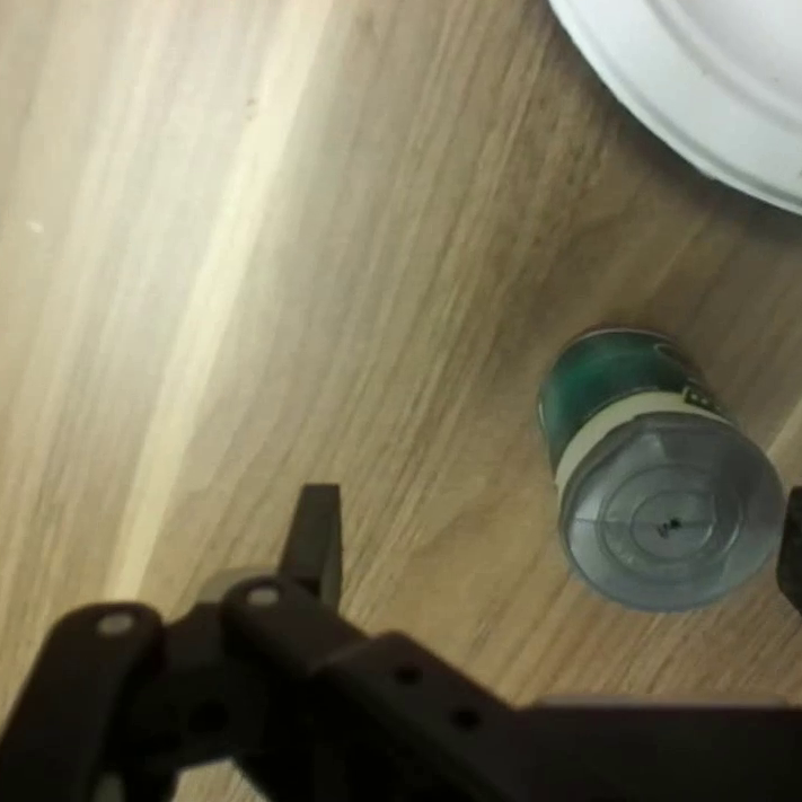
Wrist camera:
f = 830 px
Query: For my lab report, what is the width of the green metal can at <668, 484>? Use m. No need to be exact.
Result: 0.04
Query: Along the viewing direction, how far away is the green metal can at <668, 484>? Use m. No need to be exact.
Result: 0.17
